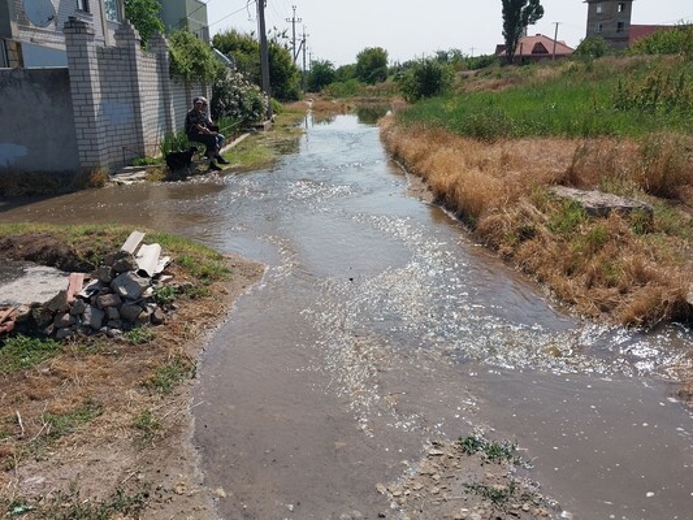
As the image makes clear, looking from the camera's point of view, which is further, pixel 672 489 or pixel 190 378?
pixel 190 378

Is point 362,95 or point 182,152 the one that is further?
point 362,95

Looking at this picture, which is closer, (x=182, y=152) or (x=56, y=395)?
(x=56, y=395)

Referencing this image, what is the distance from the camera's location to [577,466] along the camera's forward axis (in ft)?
12.1

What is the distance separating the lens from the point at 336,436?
3.98 meters

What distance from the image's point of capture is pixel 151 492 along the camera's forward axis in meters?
3.36

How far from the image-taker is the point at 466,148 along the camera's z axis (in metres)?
12.6

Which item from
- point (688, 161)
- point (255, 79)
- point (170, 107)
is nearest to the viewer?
point (688, 161)

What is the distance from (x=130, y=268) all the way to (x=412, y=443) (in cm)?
298

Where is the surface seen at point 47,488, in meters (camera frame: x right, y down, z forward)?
(-1.66, 1.27, 3.32)

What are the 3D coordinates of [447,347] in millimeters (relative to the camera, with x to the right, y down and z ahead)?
(884, 766, 5267)

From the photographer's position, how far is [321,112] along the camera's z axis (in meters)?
41.1

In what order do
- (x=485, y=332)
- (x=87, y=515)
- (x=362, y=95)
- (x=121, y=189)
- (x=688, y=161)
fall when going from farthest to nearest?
1. (x=362, y=95)
2. (x=121, y=189)
3. (x=688, y=161)
4. (x=485, y=332)
5. (x=87, y=515)

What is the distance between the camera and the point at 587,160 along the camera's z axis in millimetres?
10002

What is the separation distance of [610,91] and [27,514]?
17.9 meters

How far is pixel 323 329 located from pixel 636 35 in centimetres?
7375

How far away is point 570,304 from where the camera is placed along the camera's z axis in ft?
20.2

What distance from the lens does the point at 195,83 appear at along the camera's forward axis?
59.4 feet

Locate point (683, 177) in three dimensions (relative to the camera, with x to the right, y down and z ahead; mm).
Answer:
(5414, -1328, 9757)

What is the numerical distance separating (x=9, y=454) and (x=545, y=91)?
1985cm

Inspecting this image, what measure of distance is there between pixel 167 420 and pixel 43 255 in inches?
161

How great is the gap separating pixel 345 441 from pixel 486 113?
12.3m

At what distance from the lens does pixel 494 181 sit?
9510 mm
